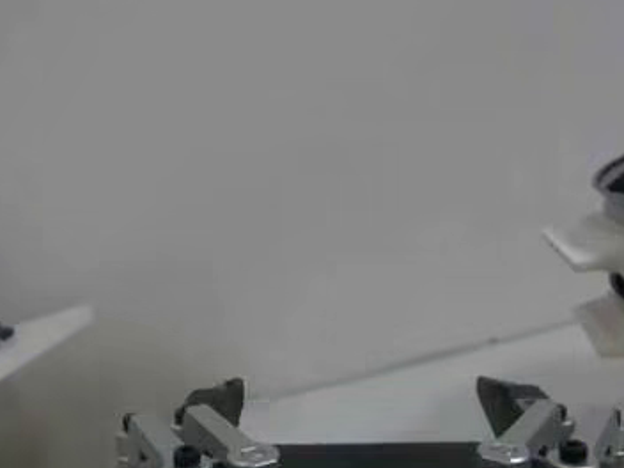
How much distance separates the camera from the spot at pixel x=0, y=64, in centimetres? 74.6 centimetres
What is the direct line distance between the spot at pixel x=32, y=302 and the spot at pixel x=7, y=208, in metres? 0.130 metres
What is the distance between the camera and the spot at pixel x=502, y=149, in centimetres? 68.2 centimetres
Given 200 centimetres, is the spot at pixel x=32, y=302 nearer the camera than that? yes
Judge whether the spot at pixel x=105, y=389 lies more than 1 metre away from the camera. no
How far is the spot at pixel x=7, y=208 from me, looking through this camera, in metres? 0.780 metres
